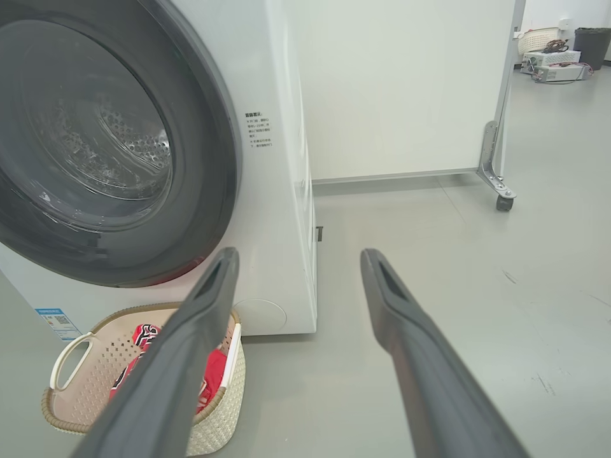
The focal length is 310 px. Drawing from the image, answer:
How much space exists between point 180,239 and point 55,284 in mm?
306

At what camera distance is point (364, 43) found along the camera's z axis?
2.807ft

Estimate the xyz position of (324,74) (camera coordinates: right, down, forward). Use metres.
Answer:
(0.050, -0.424, 0.895)

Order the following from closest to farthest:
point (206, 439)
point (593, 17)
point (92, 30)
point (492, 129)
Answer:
point (92, 30), point (206, 439), point (492, 129), point (593, 17)

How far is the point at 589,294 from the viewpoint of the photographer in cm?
63.4

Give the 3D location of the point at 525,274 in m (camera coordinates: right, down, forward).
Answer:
(0.484, 0.101, 0.700)

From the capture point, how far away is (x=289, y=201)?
1.450 ft

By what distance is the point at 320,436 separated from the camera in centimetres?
45.2

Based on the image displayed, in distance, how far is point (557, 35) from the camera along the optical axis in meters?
2.304

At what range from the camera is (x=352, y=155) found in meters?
1.010

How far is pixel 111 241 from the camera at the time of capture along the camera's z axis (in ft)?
1.537

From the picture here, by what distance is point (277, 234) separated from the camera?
1.542 feet

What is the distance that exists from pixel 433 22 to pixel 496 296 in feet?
2.254

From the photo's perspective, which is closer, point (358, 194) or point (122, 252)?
point (122, 252)

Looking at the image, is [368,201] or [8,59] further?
[368,201]

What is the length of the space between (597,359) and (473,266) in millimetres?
279

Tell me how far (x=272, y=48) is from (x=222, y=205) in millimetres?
189

